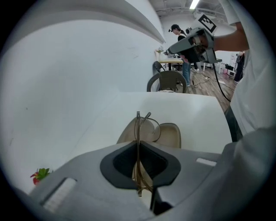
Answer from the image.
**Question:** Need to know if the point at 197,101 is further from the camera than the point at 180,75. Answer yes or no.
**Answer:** No

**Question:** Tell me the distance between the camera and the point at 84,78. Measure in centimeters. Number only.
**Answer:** 25.5

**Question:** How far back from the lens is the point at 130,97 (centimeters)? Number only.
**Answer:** 39.3

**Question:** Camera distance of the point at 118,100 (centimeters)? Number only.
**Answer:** 40.9

